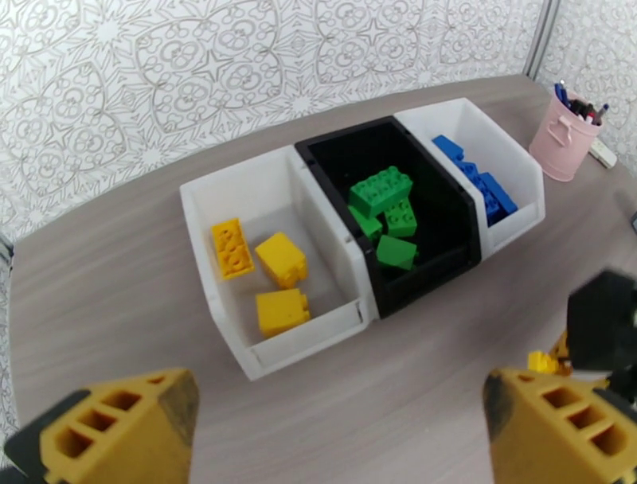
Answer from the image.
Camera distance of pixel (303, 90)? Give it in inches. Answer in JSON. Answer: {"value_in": 18.6}
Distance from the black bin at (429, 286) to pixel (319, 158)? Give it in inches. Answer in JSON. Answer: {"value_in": 6.6}
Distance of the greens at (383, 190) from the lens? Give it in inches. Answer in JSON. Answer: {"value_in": 12.6}
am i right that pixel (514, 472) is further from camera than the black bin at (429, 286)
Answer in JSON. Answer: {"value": false}
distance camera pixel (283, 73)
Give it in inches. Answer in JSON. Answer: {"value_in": 17.1}
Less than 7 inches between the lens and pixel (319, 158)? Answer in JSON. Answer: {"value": false}
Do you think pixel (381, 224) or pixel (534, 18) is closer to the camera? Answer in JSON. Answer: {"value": "pixel (381, 224)"}
